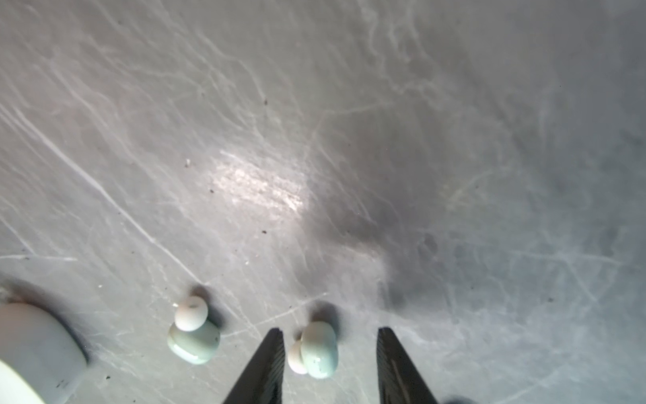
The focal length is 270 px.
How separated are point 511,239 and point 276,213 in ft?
0.25

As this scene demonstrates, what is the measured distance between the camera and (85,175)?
0.321 feet

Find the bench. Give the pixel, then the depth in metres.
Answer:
(329, 122), 0.075 metres

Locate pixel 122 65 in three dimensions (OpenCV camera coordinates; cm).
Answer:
(-5.7, -3.7, 7.7)

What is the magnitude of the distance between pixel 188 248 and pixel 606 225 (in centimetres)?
13.9

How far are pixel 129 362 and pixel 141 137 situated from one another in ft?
0.44

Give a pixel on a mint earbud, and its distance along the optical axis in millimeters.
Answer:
(318, 350), 106 millimeters

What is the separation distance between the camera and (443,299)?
9.9cm

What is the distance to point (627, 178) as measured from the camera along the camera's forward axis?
0.228 ft

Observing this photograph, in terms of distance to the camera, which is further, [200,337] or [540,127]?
[200,337]

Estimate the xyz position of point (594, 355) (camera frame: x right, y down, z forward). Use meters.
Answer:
(0.102, 0.054, 0.100)

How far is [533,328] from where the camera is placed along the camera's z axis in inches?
3.89

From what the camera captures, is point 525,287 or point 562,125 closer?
point 562,125

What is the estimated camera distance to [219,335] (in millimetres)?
131

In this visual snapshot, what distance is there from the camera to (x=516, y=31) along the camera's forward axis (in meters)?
0.06

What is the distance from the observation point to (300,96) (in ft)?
0.24

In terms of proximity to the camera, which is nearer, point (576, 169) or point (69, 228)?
point (576, 169)

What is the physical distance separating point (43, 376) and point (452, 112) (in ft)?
0.68

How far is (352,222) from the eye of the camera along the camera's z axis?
3.52 inches

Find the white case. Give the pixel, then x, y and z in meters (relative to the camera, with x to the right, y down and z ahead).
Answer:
[19,359], at (-0.136, 0.066, 0.128)
